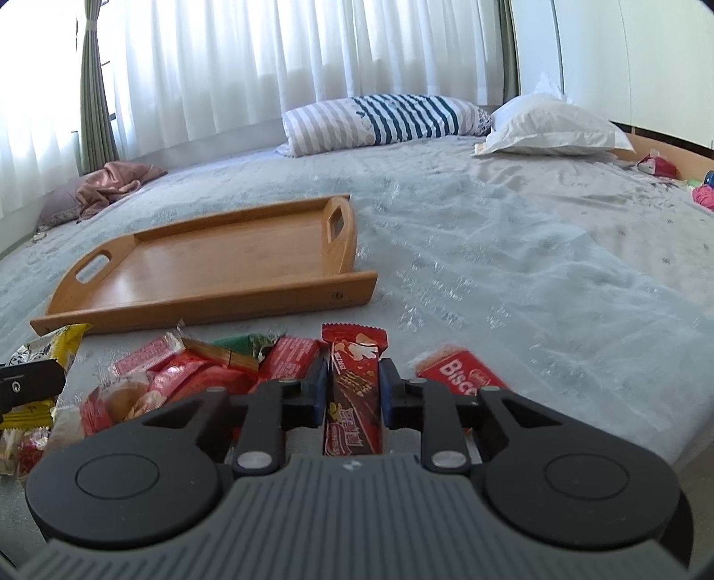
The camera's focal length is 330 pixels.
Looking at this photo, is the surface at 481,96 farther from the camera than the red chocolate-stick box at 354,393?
yes
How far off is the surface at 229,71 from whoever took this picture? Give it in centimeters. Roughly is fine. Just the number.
134
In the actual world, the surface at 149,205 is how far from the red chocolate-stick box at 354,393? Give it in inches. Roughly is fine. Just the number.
34
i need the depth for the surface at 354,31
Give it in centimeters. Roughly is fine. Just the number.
130
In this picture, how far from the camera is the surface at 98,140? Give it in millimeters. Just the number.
1199
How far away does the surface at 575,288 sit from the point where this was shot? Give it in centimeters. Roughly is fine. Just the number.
23
